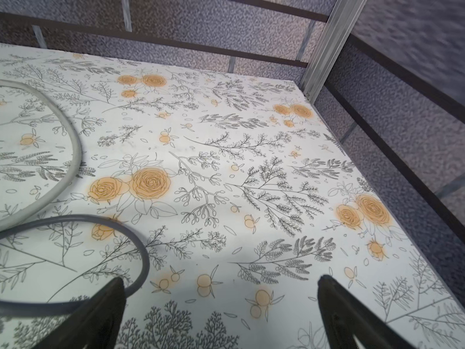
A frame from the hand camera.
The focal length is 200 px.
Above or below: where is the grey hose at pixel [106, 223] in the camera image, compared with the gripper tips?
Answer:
above
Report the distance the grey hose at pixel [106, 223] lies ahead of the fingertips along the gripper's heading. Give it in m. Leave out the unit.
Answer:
0.069
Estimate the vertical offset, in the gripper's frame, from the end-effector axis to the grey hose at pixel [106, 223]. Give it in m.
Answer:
down by 0.021
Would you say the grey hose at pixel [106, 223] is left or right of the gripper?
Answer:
left
